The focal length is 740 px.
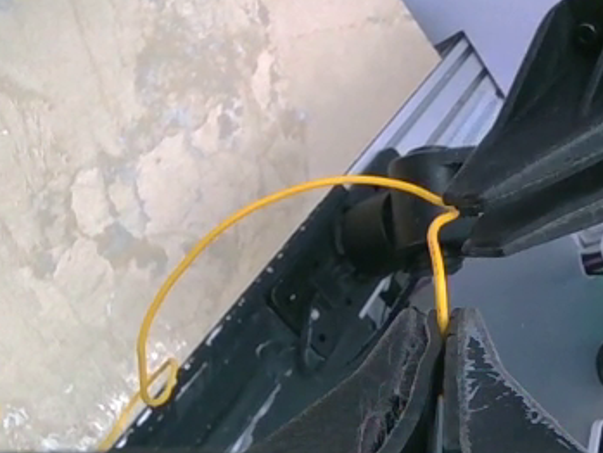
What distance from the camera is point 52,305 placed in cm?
48.5

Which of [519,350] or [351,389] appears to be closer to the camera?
[351,389]

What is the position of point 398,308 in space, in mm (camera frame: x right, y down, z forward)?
(84, 70, 638)

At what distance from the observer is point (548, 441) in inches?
3.04

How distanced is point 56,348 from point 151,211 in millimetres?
106

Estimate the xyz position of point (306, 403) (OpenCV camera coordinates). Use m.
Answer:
(0.006, 0.129, 0.560)

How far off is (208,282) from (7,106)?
16.5cm

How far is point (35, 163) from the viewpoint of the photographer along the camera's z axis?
498 mm

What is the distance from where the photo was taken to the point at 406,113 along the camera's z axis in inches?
27.88

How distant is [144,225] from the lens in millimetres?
530

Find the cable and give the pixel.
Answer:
[258,210]

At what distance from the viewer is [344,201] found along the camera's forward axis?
63.2 cm

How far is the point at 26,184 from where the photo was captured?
0.492 meters

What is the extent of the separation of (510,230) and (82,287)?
14.75 inches

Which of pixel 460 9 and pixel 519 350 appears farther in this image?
pixel 460 9

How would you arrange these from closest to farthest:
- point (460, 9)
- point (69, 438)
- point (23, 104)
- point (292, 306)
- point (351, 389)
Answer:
point (351, 389) < point (69, 438) < point (23, 104) < point (292, 306) < point (460, 9)

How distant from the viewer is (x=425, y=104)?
731 millimetres

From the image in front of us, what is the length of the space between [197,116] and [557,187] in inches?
17.14
